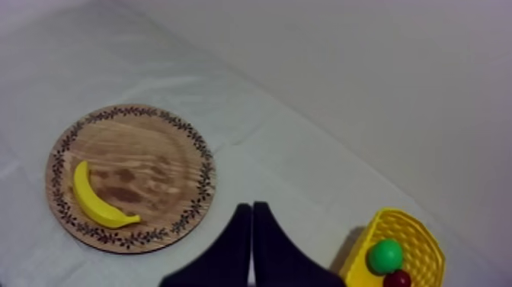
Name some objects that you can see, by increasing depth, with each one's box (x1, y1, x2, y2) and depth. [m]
1. yellow banana: [73, 161, 141, 229], 0.367 m
2. yellow basket: [339, 208, 445, 287], 0.445 m
3. green ball: [368, 239, 403, 275], 0.446 m
4. round wooden plate: [46, 105, 216, 253], 0.481 m

